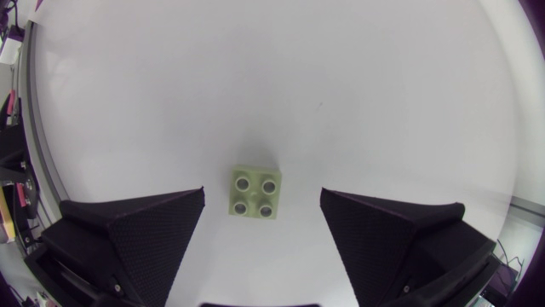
Compared to 2 cm, is the brick near x=256, y=193 wider? Answer yes or no.
Yes
i need the depth for the brick near x=256, y=193
Around 12.0 cm
